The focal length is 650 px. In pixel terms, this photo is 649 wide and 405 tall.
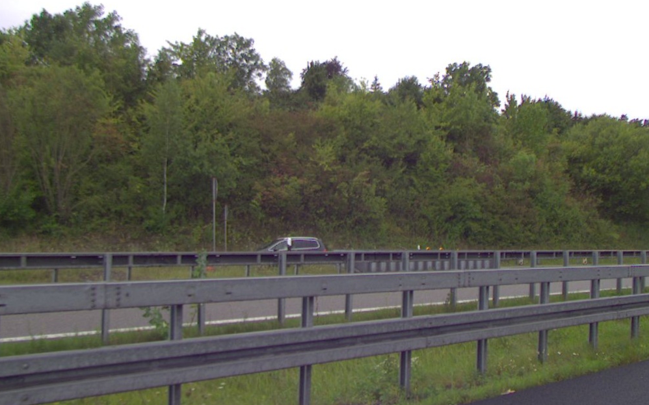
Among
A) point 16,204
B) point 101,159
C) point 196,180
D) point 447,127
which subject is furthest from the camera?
point 447,127

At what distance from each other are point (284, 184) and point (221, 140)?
494 cm

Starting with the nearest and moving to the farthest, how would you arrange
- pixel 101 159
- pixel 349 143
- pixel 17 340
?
pixel 17 340, pixel 101 159, pixel 349 143

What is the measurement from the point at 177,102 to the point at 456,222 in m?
21.1

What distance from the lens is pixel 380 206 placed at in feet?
143

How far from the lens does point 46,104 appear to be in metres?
34.2

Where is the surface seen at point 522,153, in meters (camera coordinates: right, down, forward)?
(15.08, -3.59, 49.36)

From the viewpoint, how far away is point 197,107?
40185 millimetres

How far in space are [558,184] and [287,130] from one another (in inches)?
1069

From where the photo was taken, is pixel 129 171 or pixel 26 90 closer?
pixel 26 90

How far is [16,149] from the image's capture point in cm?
3490

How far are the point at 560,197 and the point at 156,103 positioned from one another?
3210 centimetres

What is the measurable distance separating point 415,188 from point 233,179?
1485 centimetres

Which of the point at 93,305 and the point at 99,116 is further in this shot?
the point at 99,116

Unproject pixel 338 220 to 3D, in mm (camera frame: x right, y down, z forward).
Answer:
(922, 1138, 42420)

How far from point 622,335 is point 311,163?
108ft

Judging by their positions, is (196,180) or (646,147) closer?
(196,180)

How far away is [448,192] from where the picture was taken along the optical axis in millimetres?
45786

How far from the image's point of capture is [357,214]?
139 ft

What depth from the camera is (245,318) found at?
32.6 ft

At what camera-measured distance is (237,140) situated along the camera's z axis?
136 ft

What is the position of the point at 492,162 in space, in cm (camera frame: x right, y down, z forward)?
(1273, -291, 4893)

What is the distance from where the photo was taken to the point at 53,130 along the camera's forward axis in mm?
37887
